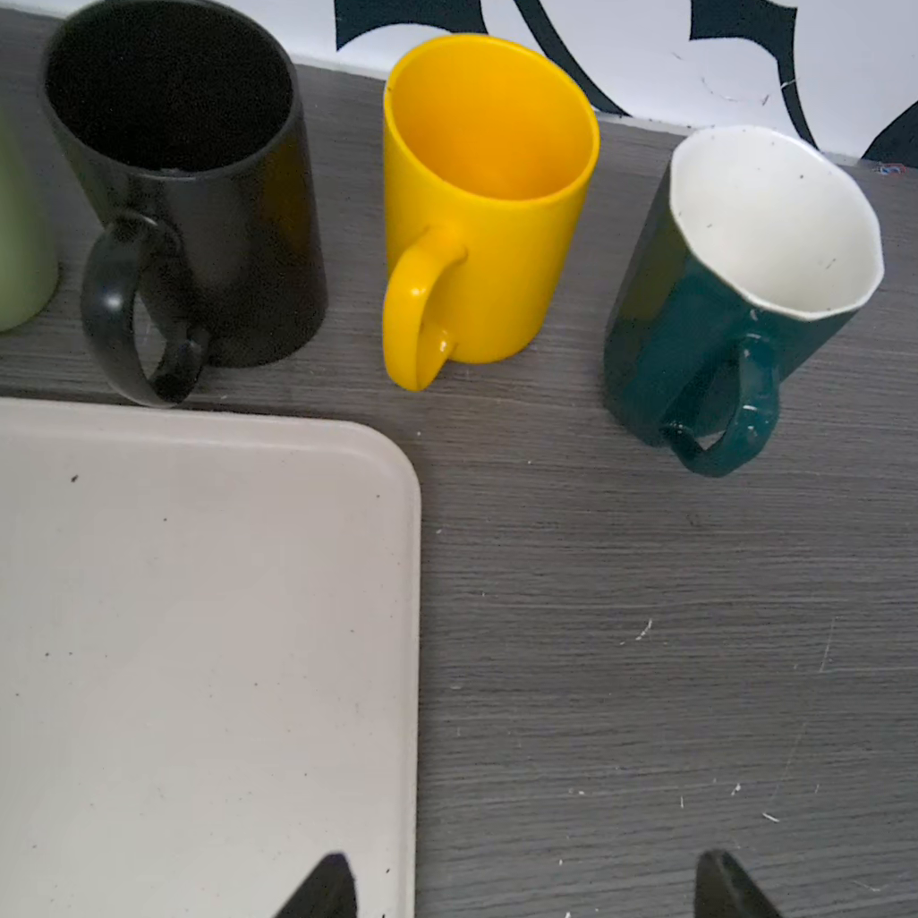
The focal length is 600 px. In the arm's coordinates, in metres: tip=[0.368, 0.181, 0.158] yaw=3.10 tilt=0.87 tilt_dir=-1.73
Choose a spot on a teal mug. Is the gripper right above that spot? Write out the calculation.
Teal mug: pixel (753, 245)
Where the gripper would land: (467, 833)
Error right in the picture ~ 0.111 m
Error up in the picture ~ 0.214 m
Picture right, in the arm's axes = (cos(yaw), sin(yaw)) = (cos(3.10), sin(3.10)) = (-0.999, 0.042)
Picture up, in the arm's axes = (-sin(yaw), cos(yaw)) = (-0.042, -0.999)
Move = error right * picture right + error up * picture up = 0.111 * (-0.999, 0.042) + 0.214 * (-0.042, -0.999) = (-0.120, -0.209) m
Goal = tip + move = (0.368, 0.181) + (-0.120, -0.209) = (0.248, -0.028) m
Distance to move = sqrt((-0.120)**2 + (-0.209)**2) = 0.241 m
Lined up (within 0.02 m)? 0.241 >= 0.02, so no
